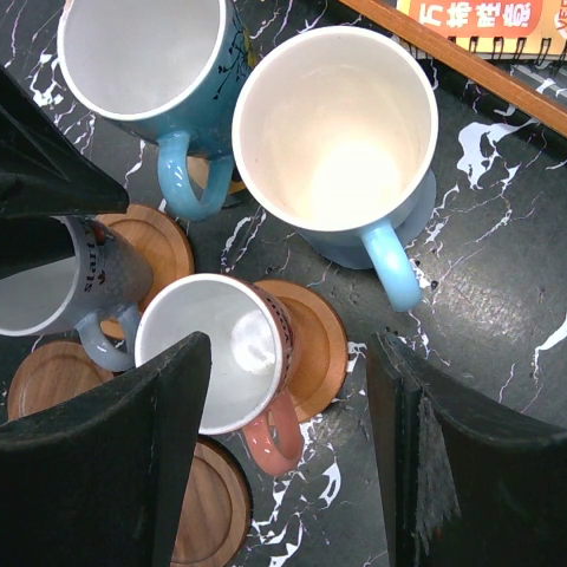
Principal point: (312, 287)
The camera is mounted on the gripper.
Q: How far and in which direction is the blue-grey mug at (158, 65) from the gripper's fingertips? Give it as x, y, z in inches using camera axes x right, y forward, z up.
A: [-3.0, 4.2, 5.5]
